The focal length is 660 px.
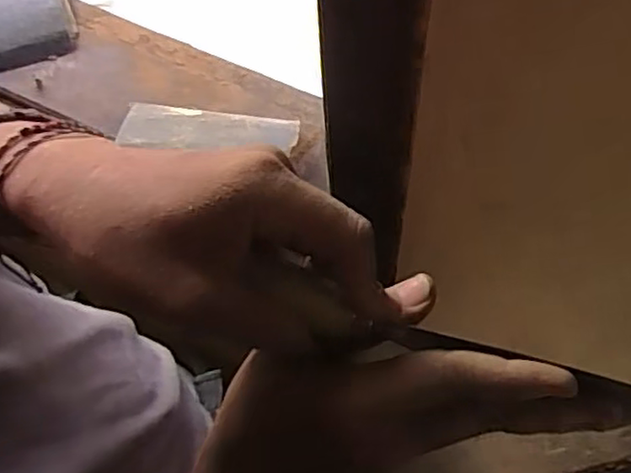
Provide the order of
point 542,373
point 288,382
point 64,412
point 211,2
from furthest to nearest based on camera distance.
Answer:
point 211,2, point 64,412, point 288,382, point 542,373

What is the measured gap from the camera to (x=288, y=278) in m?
0.27

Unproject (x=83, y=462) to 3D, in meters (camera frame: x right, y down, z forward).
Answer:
(-0.103, 0.100, 0.311)

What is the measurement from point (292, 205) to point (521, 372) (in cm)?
10.2

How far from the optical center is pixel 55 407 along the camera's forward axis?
32.4cm

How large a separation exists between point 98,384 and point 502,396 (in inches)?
8.60

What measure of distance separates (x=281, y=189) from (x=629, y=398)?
145mm

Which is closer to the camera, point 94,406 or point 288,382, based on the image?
point 288,382

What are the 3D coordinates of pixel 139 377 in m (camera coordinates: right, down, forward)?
(-0.102, 0.081, 0.400)

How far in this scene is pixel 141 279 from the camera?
231mm

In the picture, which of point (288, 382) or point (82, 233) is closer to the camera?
point (82, 233)

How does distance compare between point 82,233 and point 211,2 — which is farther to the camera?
point 211,2

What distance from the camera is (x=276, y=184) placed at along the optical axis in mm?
230

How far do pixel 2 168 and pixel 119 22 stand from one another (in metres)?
0.42

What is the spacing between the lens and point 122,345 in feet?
1.34

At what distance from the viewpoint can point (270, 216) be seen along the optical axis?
0.771 ft

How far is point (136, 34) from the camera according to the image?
2.055ft

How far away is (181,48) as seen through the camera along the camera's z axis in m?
0.62

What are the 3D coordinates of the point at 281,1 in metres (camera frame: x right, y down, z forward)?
(-0.069, -0.498, 1.375)

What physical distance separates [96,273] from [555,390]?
16.7 cm

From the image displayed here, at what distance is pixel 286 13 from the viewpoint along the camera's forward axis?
1382mm

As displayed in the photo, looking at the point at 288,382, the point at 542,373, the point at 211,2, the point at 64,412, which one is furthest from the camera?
the point at 211,2

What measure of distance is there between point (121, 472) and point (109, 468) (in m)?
0.01
